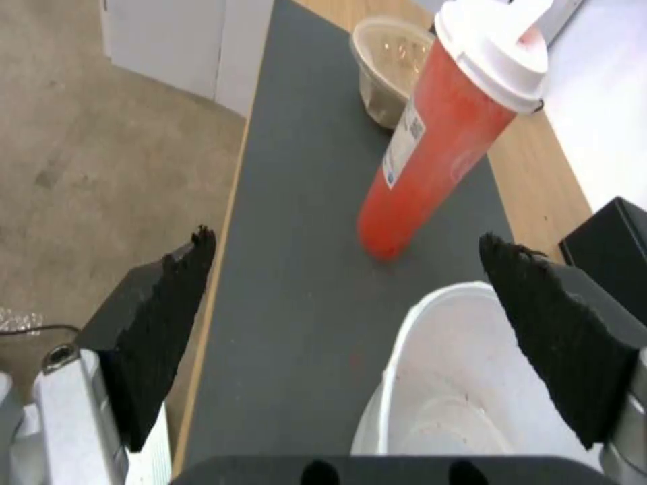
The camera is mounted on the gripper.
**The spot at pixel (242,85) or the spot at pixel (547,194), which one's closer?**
The spot at pixel (547,194)

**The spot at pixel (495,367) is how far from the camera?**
28 centimeters

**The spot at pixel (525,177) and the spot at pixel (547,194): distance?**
5 centimeters

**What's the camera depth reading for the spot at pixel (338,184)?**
40 centimeters

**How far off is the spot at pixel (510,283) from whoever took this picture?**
11 centimeters

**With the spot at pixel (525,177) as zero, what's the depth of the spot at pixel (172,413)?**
29 centimeters

